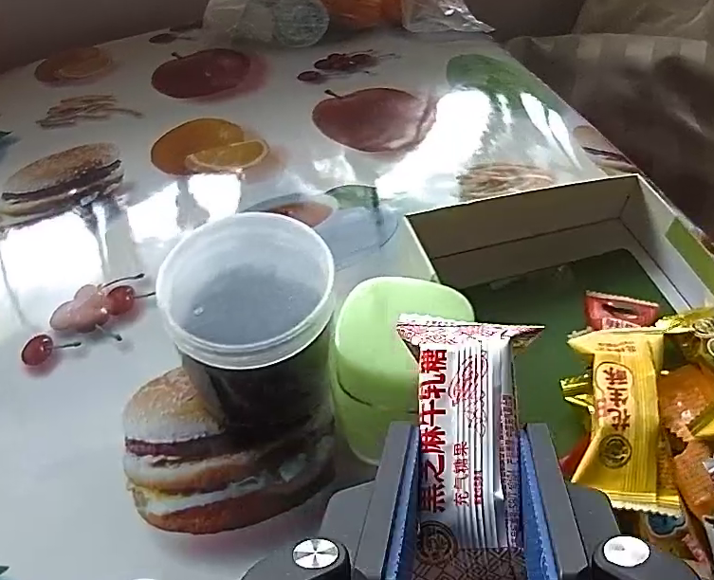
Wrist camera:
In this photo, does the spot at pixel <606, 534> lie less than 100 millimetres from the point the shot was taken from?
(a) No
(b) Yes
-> b
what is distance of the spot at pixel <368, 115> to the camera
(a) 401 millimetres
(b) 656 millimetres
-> a
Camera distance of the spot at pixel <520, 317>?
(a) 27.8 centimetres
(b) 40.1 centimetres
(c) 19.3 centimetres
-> a
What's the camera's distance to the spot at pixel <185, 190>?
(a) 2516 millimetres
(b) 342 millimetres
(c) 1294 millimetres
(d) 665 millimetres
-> b
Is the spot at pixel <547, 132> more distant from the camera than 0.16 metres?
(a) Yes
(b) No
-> a
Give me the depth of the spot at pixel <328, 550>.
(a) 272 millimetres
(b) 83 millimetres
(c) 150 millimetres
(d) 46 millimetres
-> b
